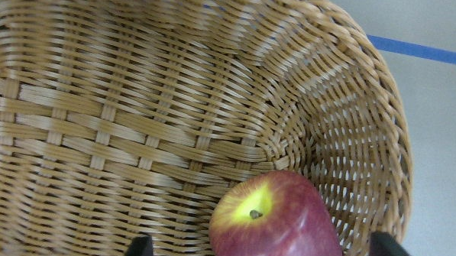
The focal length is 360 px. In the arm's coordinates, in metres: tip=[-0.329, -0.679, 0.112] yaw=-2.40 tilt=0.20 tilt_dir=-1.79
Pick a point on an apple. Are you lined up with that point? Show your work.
Apple: at (274, 238)
Spot straight below the gripper: (233, 204)
Error right in the image: about 0.019 m
Error up in the image: about -0.015 m
Image right, in the arm's axes = (cos(yaw), sin(yaw)) = (cos(-2.40), sin(-2.40)) = (-0.737, -0.675)
Image up, in the arm's axes = (-sin(yaw), cos(yaw)) = (0.675, -0.737)
Move = error right * image right + error up * image up = 0.019 * (-0.737, -0.675) + (-0.015) * (0.675, -0.737) = (-0.024, -0.002) m
New position = tip + move = (-0.329, -0.679) + (-0.024, -0.002) = (-0.353, -0.681) m
Length of the move = sqrt((-0.024)^2 + (-0.002)^2) = 0.024 m
Lined up (within 0.02 m)? 0.024 >= 0.02, so no
